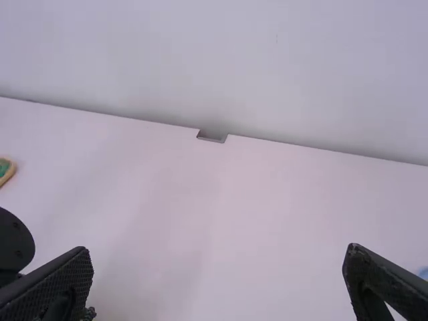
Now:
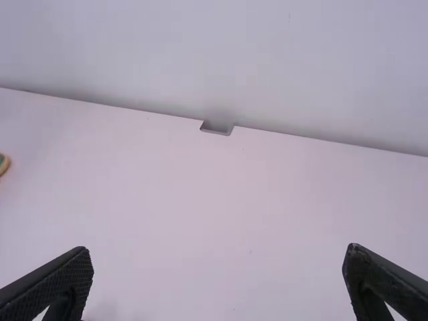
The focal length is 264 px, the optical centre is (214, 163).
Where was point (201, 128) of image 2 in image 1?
[198, 136]
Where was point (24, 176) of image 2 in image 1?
[29, 181]
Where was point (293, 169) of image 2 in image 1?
[283, 173]
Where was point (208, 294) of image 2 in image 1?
[206, 286]
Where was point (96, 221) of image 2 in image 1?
[101, 222]
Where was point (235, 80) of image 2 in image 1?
[229, 92]
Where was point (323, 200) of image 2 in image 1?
[310, 201]
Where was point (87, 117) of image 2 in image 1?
[89, 125]
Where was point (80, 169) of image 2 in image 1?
[84, 174]
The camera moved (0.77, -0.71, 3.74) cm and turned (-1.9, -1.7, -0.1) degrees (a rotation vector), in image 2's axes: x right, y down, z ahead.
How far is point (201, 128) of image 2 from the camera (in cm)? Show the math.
Match in image 1: (198, 136)
Lens distortion: small
Corrected for the turn = (198, 136) rotated by (1.9, 1.7, 0.1) degrees = (206, 127)
Disparity in x = 206 - 201 = 5 px, too small to triangulate
Estimated depth ≈ 53.2 cm
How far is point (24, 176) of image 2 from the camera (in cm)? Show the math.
Match in image 1: (29, 181)
Lens distortion: small
Corrected for the turn = (29, 181) rotated by (1.9, 1.7, 0.1) degrees = (41, 172)
Disparity in x = 41 - 24 = 17 px
Pixels from centre = 41 - 214 = -173 px
Depth = (focal length × move right - pixels from centre × move ahead) / disparity = (264 × 0.77 - (-173) × 3.74) / 17 = (203.28 - (-647.02)) / 17 = 850.3 / 17 = 50.0 cm
